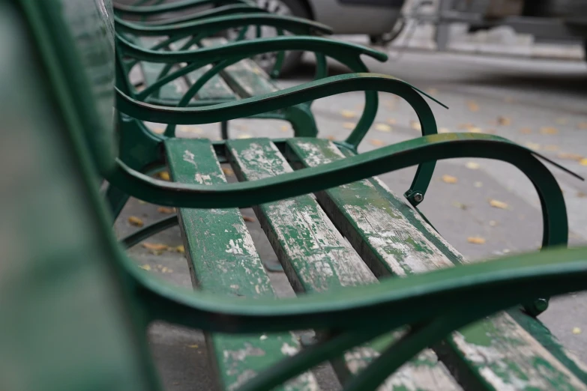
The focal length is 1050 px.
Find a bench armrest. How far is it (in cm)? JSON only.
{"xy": [224, 25], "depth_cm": 226.9}
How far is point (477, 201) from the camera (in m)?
2.972
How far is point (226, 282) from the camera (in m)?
1.466
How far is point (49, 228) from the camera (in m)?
1.034
